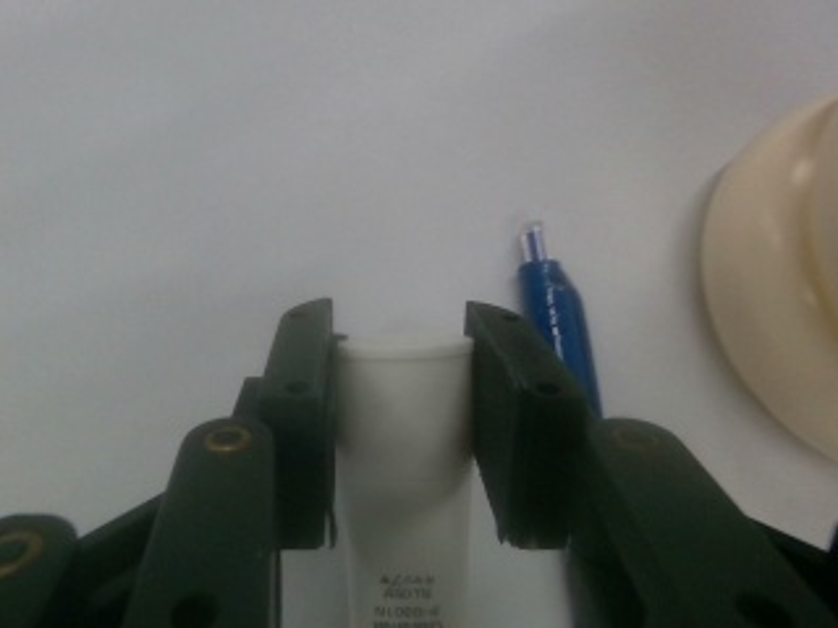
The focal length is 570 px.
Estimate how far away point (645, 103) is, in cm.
16.6
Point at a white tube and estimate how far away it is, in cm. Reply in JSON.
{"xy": [404, 446], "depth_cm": 8.9}
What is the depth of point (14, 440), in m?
0.12
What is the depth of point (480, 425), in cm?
9.1
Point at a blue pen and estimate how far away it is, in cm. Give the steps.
Pixel: (551, 304)
Edge pixels: (522, 247), (599, 390)
Span in pixels = √((599 − 522)² + (390 − 247)²) = 162 px
Real span ≈ 4.0 cm
Depth = focal length × real span ÷ span in pixels = 570 × 4.0 ÷ 162 = 14.1 cm
